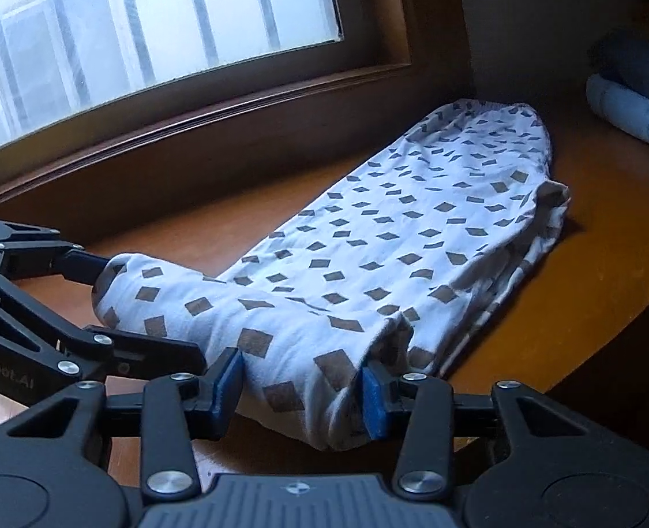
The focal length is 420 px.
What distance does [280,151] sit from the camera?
1.750ft

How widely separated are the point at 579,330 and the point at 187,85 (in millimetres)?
542

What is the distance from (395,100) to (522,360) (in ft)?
1.561

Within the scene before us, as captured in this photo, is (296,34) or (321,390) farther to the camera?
(296,34)

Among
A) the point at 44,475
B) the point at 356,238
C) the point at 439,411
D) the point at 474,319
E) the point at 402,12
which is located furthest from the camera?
the point at 402,12

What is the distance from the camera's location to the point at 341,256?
0.288 m

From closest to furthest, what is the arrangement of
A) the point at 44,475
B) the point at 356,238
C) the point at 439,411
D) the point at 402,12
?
the point at 44,475 → the point at 439,411 → the point at 356,238 → the point at 402,12

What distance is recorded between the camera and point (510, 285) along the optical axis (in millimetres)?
228

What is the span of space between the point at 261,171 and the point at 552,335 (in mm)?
418

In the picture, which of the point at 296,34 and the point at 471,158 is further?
the point at 296,34

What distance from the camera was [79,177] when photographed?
1.411 feet

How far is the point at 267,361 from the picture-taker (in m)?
0.145

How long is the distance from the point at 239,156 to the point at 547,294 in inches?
15.67

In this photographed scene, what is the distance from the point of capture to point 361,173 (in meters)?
0.424

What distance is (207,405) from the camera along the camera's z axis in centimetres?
9.3

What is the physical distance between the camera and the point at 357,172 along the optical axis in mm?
426

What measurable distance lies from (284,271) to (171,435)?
21.9 cm

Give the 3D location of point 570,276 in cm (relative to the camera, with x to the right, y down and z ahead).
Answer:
(15.3, 0.8, 23.7)

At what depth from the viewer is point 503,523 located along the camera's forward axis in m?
0.046

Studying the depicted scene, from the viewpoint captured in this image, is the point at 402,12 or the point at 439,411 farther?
the point at 402,12

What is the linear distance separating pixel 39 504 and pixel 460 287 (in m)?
0.210

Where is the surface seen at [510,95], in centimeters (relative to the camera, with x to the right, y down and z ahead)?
(34.1, -30.2, 69.0)

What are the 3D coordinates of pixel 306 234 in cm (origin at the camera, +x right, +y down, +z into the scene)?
(-1.4, -2.3, 33.2)
